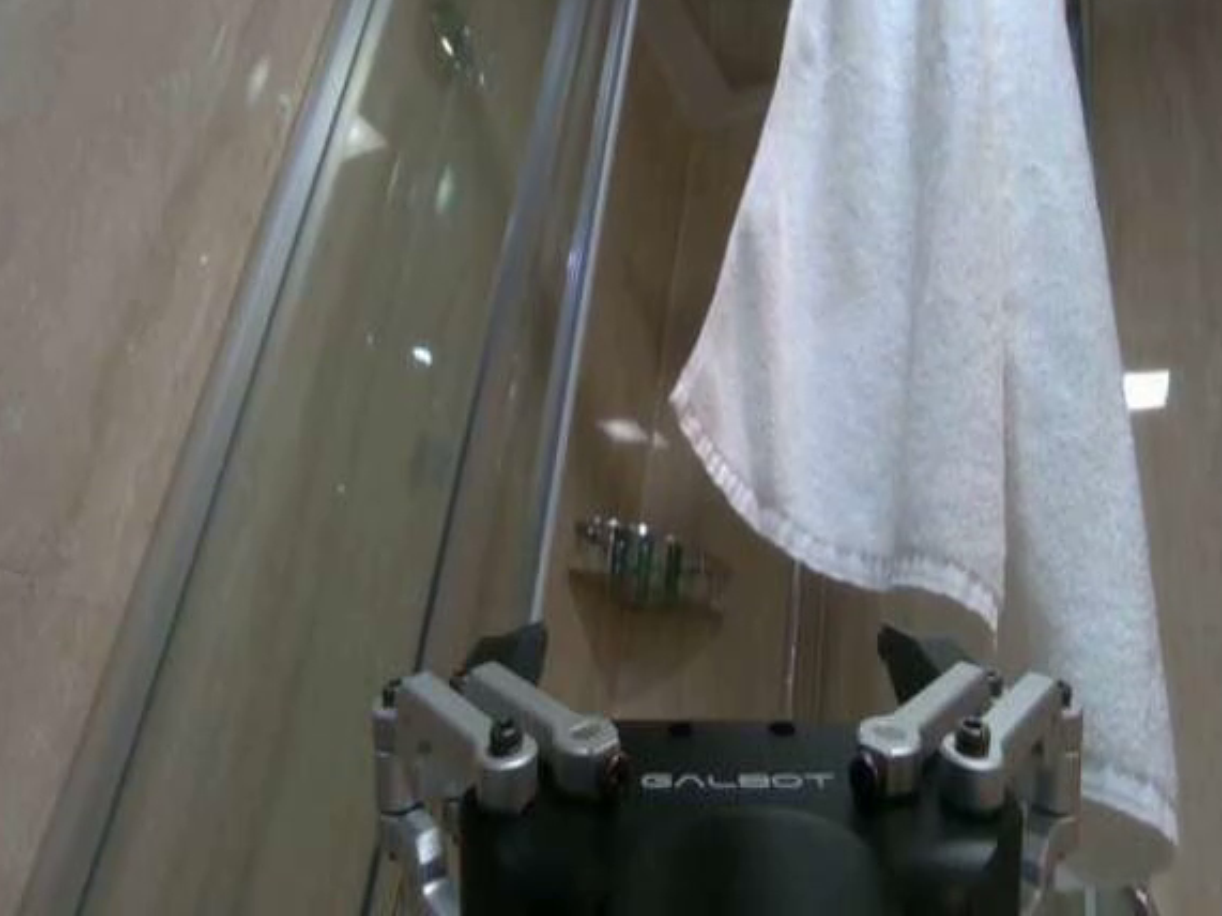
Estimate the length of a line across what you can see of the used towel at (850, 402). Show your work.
True size ~ 27.1 cm
Opposite edges: (680, 427), (1117, 364)
Apparent size = sqrt((1117 - 680)**2 + (427 - 364)**2) = 442 px
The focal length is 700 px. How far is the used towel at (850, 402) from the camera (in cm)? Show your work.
Distance = focal length * true size / apparent size = 700 * 27.1 / 442 = 42.9 cm
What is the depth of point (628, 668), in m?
1.490
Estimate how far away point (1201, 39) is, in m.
1.305
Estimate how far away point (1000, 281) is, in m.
0.446
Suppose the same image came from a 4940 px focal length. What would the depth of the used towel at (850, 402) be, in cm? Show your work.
Distance = focal length * true size / apparent size = 4940 * 27.1 / 442 = 302.9 cm
